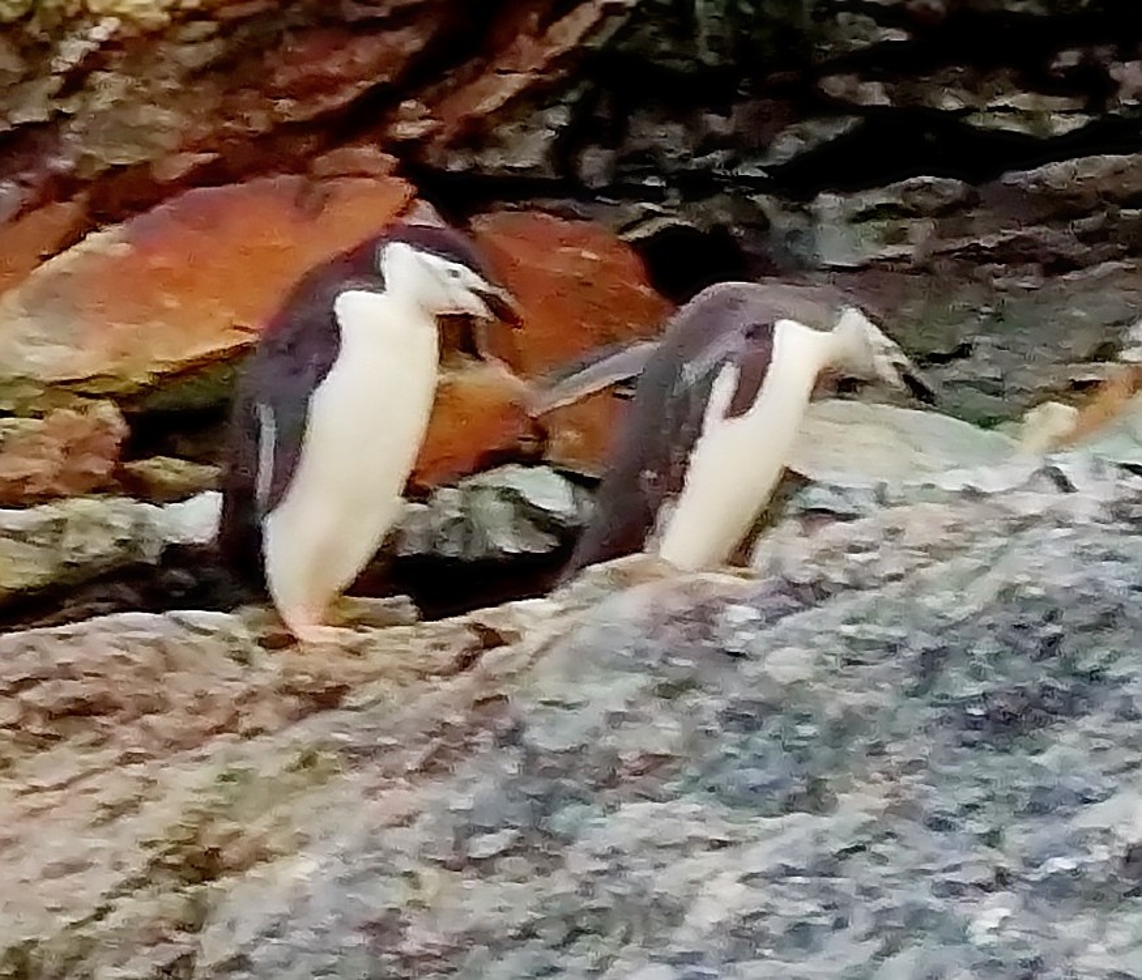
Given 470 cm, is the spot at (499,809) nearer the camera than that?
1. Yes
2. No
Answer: 1.
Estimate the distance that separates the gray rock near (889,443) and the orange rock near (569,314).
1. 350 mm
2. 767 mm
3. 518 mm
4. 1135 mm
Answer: 3.
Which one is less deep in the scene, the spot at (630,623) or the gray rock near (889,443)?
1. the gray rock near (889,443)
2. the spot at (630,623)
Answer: 2.
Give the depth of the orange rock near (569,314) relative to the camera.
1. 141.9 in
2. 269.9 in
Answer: 1.
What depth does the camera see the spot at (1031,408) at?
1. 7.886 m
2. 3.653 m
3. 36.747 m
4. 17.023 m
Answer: 2.
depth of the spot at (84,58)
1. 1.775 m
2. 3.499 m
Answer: 2.
